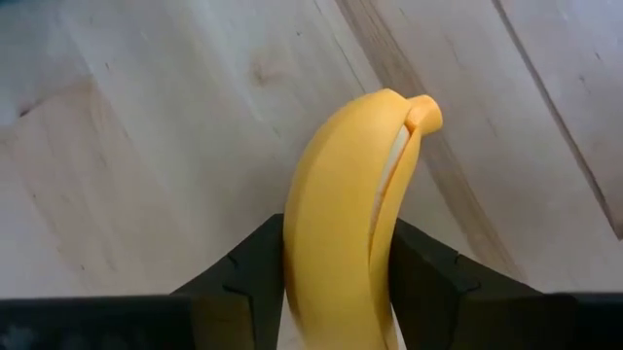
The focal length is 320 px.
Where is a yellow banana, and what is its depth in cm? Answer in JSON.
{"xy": [355, 166], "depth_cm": 7.9}
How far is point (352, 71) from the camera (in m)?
0.107
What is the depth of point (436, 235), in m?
0.109
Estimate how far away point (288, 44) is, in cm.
10.9
